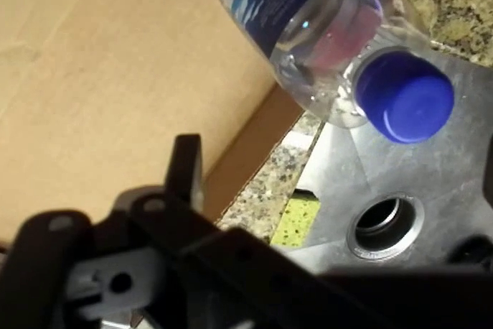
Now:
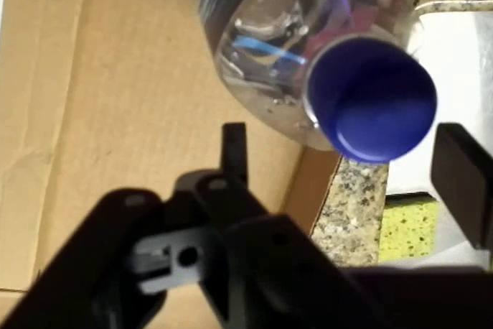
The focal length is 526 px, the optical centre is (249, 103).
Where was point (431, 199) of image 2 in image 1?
[315, 198]
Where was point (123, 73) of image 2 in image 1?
[122, 1]
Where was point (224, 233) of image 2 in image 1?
on the gripper
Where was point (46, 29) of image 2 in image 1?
out of view
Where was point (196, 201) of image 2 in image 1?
on the gripper
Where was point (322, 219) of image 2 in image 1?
[244, 184]
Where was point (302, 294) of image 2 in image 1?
on the gripper
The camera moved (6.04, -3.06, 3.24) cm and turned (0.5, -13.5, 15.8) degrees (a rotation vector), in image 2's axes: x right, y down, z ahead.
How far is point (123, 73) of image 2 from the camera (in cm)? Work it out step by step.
Same point in image 1: (122, 1)
Lens distortion: small
With the camera's turn undone = (122, 1) rotated by (-0.5, 13.5, -15.8) degrees = (226, 29)
Parallax in x = 226 - 123 = 103 px
Pixels from centre = 226 - 249 = -23 px
Depth = (focal length · move right - pixels from centre · move ahead) / parallax = (526 · 6.04 - (-23) · 3.24) / 103 = (3177.04 - (-74.52)) / 103 = 3251.56 / 103 = 31.6 cm
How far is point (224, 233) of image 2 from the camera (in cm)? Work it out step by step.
Same point in image 1: it moves with the camera, so can't triangulate
Depth ≈ 10.5 cm
